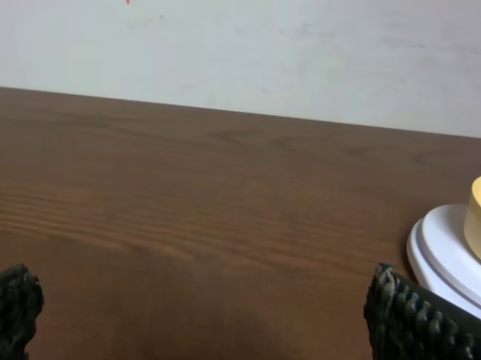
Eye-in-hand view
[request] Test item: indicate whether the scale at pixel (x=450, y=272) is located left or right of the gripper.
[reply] right
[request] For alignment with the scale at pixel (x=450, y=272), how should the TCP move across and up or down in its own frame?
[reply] right by 7.7 inches, then down by 5.0 inches
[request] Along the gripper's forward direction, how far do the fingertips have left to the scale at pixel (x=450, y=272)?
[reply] approximately 5.6 inches
